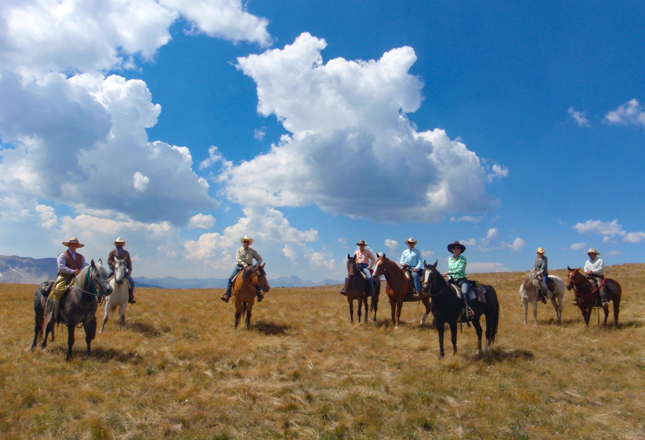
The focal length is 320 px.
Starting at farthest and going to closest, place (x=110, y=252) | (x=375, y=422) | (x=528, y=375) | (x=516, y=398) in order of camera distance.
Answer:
1. (x=110, y=252)
2. (x=528, y=375)
3. (x=516, y=398)
4. (x=375, y=422)

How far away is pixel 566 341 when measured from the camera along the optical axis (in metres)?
10.7

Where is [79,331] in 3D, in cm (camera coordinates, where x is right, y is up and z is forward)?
(-903, -414, 1201)

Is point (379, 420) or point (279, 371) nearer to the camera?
point (379, 420)

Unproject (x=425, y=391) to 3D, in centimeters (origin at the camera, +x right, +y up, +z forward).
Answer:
(214, -357, 672)

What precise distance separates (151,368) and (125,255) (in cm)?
589

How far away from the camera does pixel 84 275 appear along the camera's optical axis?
826cm

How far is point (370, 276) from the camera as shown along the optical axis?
13.5 meters

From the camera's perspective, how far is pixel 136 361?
816cm

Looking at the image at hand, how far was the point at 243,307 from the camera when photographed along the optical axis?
13.0 meters

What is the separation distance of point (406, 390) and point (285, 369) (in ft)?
9.55

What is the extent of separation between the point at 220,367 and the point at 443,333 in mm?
6400

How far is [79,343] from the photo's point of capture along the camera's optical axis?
31.5 ft

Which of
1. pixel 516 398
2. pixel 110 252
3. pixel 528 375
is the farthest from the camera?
pixel 110 252

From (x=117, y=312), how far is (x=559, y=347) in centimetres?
1794

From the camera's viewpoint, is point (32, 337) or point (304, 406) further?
point (32, 337)

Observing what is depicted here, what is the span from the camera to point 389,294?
501 inches

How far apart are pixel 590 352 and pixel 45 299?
51.5ft

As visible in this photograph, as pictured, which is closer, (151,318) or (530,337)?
(530,337)

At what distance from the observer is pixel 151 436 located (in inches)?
195

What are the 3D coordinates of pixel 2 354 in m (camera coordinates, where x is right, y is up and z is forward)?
(-8.03, -3.37, 8.09)

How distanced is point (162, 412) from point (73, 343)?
167 inches

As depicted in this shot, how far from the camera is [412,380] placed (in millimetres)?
7230
